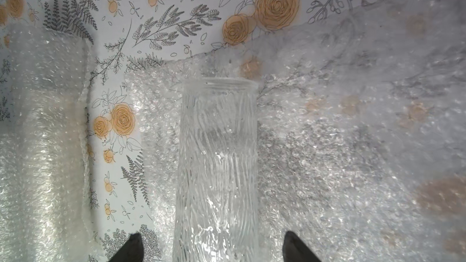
Input: Is the target, the bubble wrap sheet at (373,101), left or right of where the fingers are?
Output: right
Input: How far must I push the gripper forward so the fingertips line up with the bubble wrap sheet at (373,101)? Give it in centimeters.
Output: about 9.8 centimeters
Input: To aim straight at the bubble wrap sheet at (373,101), how far up or down in the tool frame should the gripper travel? Give it in centimeters.
Output: up: 3.5 centimeters
